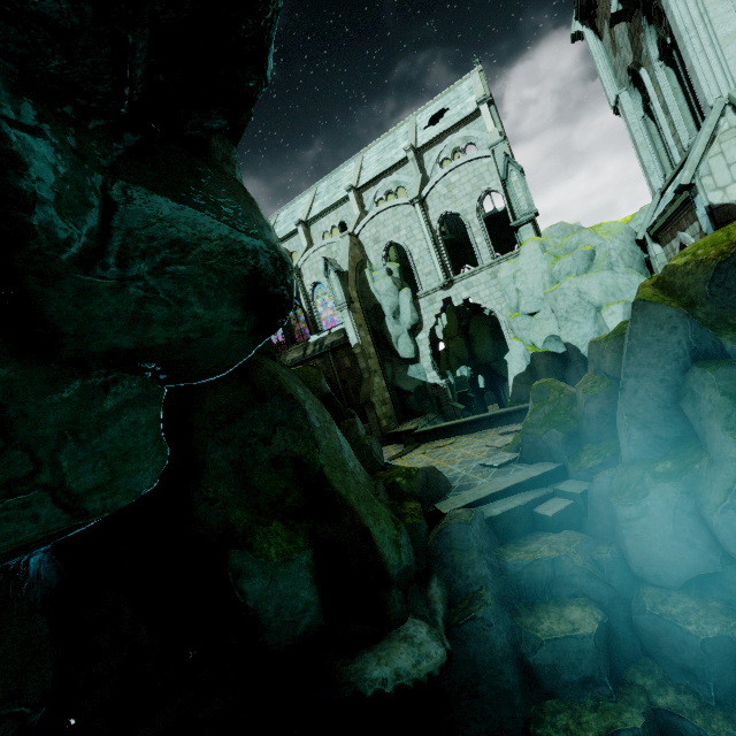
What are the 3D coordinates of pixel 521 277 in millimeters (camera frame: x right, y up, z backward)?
(7666, 4508, -18375)

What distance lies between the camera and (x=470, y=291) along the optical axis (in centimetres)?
2492

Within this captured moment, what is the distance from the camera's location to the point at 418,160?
28953 millimetres

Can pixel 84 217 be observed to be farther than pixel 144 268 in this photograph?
No

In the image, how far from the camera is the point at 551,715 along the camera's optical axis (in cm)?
656

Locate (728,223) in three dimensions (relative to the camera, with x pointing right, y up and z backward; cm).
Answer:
(840, 336, -858)

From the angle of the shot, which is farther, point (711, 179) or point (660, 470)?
point (711, 179)

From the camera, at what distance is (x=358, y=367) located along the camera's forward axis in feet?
81.6

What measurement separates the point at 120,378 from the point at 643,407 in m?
9.47

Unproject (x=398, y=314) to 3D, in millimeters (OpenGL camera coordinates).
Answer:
(2220, 3896, -26812)

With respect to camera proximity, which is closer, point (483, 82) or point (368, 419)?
point (368, 419)

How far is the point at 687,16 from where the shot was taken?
855cm

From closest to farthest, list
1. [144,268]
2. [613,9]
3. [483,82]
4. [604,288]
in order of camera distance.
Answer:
[144,268] < [613,9] < [604,288] < [483,82]

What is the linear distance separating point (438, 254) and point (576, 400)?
1746 centimetres

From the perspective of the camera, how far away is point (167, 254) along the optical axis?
4.79m

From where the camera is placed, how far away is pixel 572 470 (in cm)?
965

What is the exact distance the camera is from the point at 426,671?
593cm

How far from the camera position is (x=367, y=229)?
28.4m

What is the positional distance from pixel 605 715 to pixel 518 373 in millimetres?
14347

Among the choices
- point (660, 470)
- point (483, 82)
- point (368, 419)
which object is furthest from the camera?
point (483, 82)

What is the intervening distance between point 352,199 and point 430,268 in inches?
419

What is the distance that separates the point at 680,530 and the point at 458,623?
4.44 m

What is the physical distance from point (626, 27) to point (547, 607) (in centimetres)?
1814
